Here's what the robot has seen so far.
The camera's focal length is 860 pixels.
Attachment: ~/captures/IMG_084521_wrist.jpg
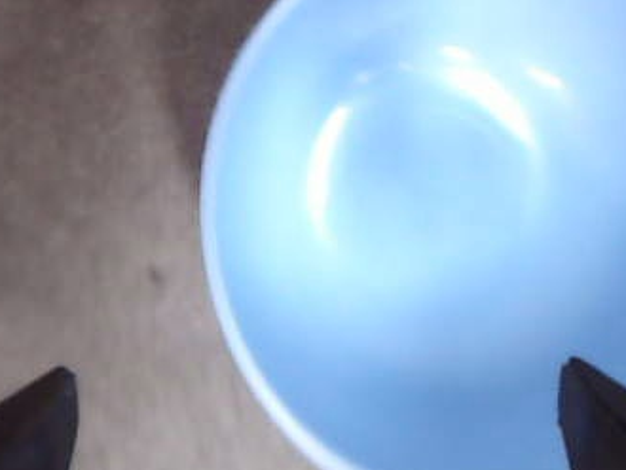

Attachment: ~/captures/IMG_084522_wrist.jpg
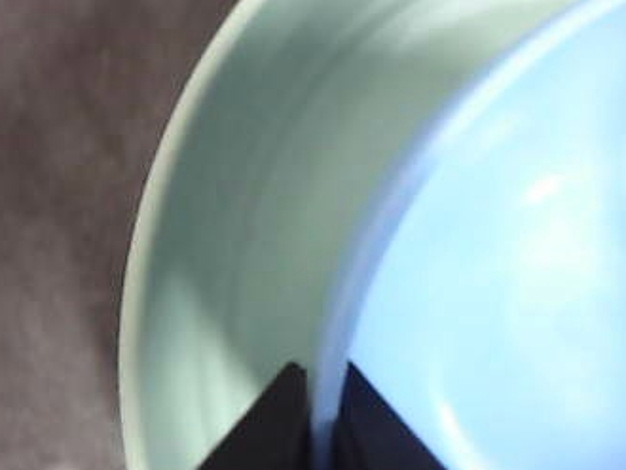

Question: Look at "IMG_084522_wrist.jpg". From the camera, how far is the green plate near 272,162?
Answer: Approximately 160 millimeters.

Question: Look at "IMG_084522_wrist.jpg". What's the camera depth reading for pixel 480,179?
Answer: Approximately 151 millimeters.

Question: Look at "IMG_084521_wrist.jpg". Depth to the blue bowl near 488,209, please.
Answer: Approximately 244 millimeters.

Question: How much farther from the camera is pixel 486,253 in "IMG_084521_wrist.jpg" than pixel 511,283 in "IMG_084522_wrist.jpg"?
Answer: 87 millimeters.

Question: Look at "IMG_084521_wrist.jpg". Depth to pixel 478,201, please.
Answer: Approximately 244 millimeters.

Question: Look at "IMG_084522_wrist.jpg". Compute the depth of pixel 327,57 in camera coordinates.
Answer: Approximately 164 millimeters.

